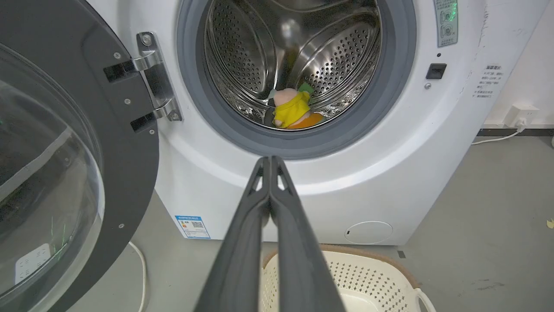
[request] Let me know the depth of the point at (370, 217).
(A) 12.6 inches
(B) 43.2 inches
(C) 19.0 inches
(D) 28.7 inches
[reply] (C) 19.0 inches
[request] Let me know the depth of the point at (288, 61).
(A) 13.1 inches
(B) 25.7 inches
[reply] (B) 25.7 inches
[request] Compare the point at (353, 26) with the point at (346, 138): which one is closer to the camera?
(A) the point at (353, 26)
(B) the point at (346, 138)
[reply] (B) the point at (346, 138)
[request] At what distance from the camera does the point at (354, 282) appear?
(A) 12.7 inches
(B) 8.6 inches
(C) 18.8 inches
[reply] (C) 18.8 inches
[request] Ranking the point at (269, 34) and the point at (470, 122) by distance from the camera, which comes out farther?
(A) the point at (470, 122)
(B) the point at (269, 34)
[reply] (B) the point at (269, 34)
[request] Tell me how far it is between the point at (269, 34) and the point at (353, 26).
(A) 9.4 inches
(B) 28.5 inches
(C) 19.7 inches
(D) 13.6 inches
[reply] (A) 9.4 inches
